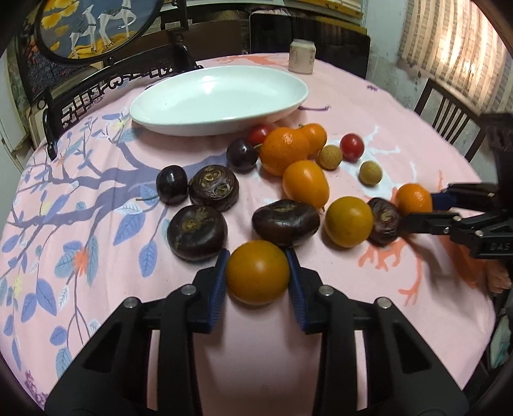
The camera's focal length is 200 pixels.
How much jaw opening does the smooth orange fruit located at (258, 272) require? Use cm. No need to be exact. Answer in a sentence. I'd put it at 3 cm.
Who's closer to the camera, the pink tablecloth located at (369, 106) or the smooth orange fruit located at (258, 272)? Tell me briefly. The smooth orange fruit.
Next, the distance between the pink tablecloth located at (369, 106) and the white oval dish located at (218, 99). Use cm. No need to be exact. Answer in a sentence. That's roughly 28 cm.
